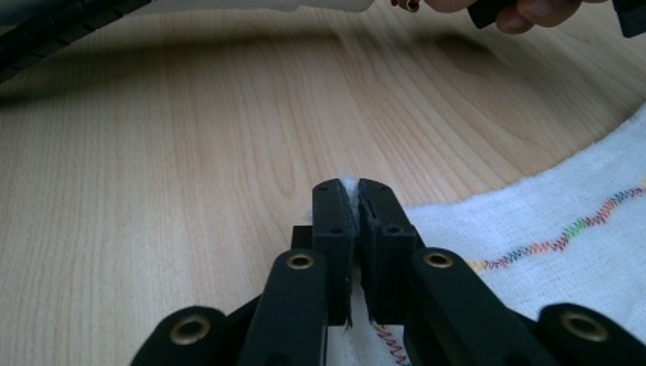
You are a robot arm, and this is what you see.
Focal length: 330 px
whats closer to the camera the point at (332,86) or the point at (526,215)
The point at (526,215).
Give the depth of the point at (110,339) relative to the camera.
10.6 cm.
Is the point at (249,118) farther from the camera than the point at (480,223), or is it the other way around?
The point at (249,118).
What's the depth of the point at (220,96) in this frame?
16.7 cm.
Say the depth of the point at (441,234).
12.2 cm.
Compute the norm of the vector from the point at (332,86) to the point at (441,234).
9.8 cm.
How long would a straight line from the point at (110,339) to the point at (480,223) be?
13.8 cm.
